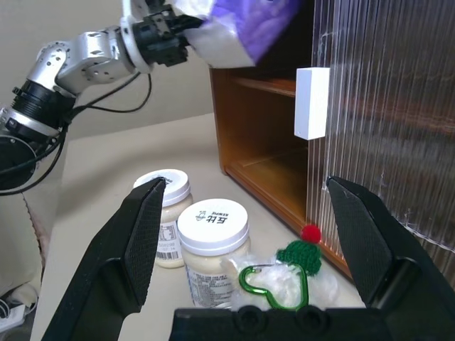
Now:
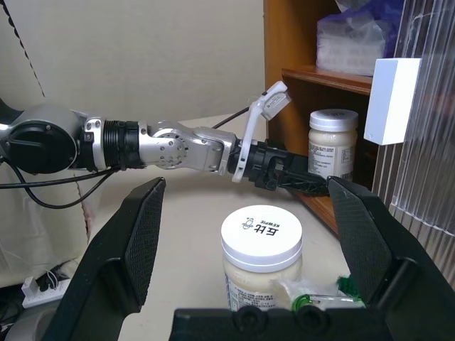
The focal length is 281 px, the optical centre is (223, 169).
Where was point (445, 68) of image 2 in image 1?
[346, 75]
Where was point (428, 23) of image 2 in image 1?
[331, 40]
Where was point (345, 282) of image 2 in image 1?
[281, 253]
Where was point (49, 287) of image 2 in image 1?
[0, 316]
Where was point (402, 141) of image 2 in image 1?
[324, 135]
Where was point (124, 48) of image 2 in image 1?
hidden
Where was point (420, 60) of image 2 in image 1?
[329, 69]
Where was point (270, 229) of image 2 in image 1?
[220, 218]
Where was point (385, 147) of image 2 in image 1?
[313, 142]
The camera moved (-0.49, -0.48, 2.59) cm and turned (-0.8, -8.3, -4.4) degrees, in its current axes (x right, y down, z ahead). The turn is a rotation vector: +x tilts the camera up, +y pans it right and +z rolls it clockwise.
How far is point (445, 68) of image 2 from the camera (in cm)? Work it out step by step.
In image 1: (346, 75)
Lens distortion: small
With the camera's turn undone = (346, 75) rotated by (0.8, 8.3, 4.4) degrees = (407, 75)
Shift in x = 407 − 445 = -38 px
Pixels from centre = 407 − 223 = 184 px
Depth = (focal length × move right − pixels from centre × move ahead) / shift = (281 × (-0.49) − 184 × 2.59) / (-38) = (-137.69 − 476.56) / (-38) = -614.25 / (-38) = 16.2 cm
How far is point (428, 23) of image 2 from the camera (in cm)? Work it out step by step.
In image 1: (331, 40)
Lens distortion: small
With the camera's turn undone = (331, 40) rotated by (0.8, 8.3, 4.4) degrees = (393, 37)
Shift in x = 393 − 428 = -35 px
Pixels from centre = 393 − 223 = 170 px
Depth = (focal length × move right − pixels from centre × move ahead) / shift = (281 × (-0.49) − 170 × 2.59) / (-35) = (-137.69 − 440.3) / (-35) = -577.99 / (-35) = 16.5 cm
